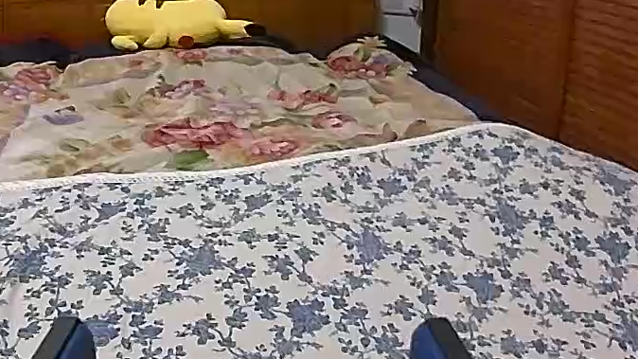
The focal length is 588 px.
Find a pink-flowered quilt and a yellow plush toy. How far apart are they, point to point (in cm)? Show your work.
Pink-flowered quilt: at (191, 117), depth ≈ 131.4 cm
Yellow plush toy: at (172, 14), depth ≈ 178.0 cm
Gap across the image ≈ 39.9 cm
Depth gap = 178.0 − 131.4 = 46.6 cm
Total distance = √(gap across the image² + depth gap²) = √(39.9² + 46.6²) = 61.3 cm
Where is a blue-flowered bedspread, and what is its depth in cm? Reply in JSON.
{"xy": [267, 269], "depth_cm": 70.1}
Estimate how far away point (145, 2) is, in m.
1.80
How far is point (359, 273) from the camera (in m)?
0.70
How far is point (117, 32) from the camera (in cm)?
177.0
